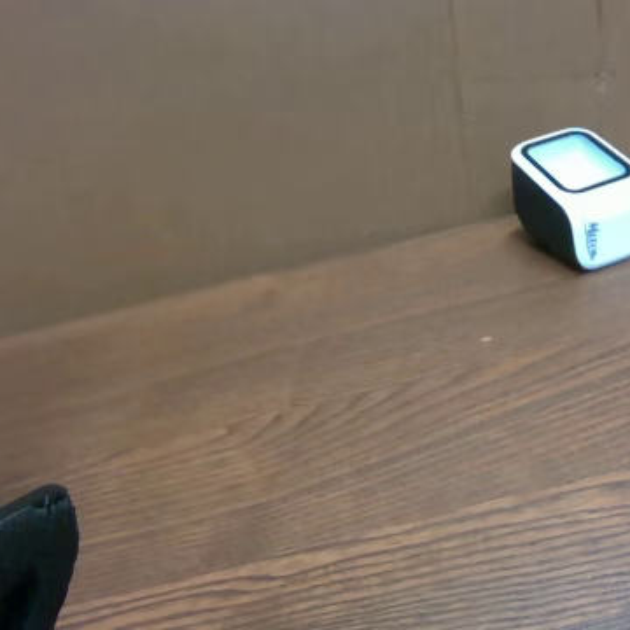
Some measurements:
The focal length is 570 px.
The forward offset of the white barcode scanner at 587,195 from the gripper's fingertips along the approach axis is 39.7 cm.
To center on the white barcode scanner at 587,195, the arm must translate right.
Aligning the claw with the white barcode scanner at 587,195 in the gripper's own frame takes 18.2 cm to the right and 4.4 cm down.
